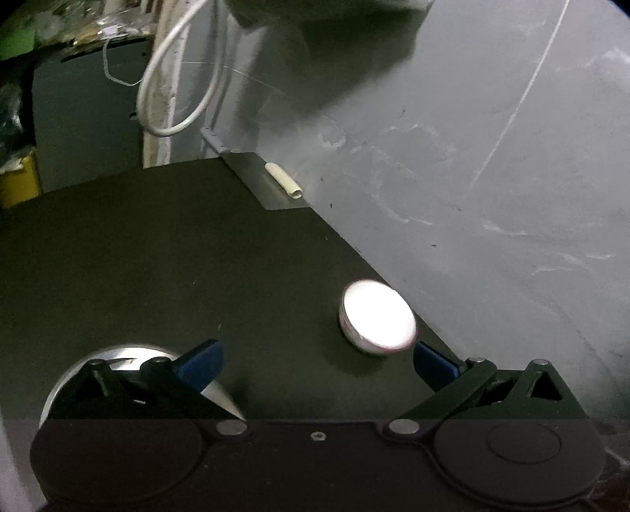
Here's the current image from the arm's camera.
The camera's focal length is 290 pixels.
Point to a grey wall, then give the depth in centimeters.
(x=473, y=197), 27.1 centimeters
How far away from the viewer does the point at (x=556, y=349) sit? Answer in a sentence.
The depth at the point at (x=556, y=349) is 23.5 centimeters.
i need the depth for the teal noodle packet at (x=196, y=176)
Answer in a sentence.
I'd need a view that shows the teal noodle packet, and this one doesn't.
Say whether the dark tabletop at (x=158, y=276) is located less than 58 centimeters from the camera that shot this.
Yep.
